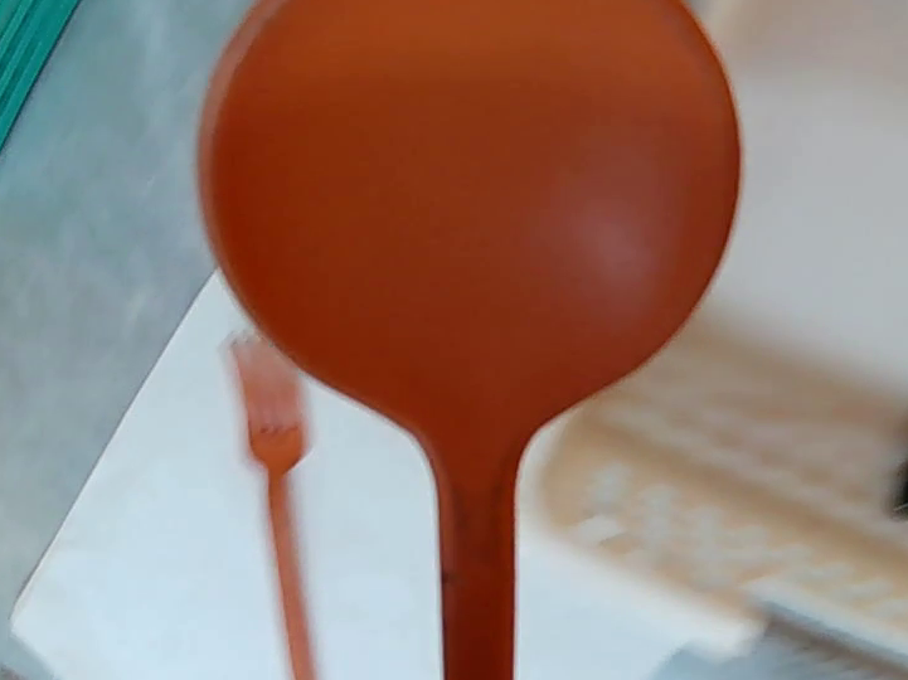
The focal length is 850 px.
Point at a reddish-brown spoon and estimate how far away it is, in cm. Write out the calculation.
Location: (469, 156)
Opposite edges: (342, 391), (735, 204)
Span in the image = √((735 - 342)² + (391 - 204)²) = 435 px
Actual span ≈ 3.6 cm
Distance from the camera = focal length × actual span / span in the image = 850 × 3.6 / 435 = 7.0 cm
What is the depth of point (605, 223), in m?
0.07
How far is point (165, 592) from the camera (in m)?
0.29
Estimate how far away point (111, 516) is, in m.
0.29
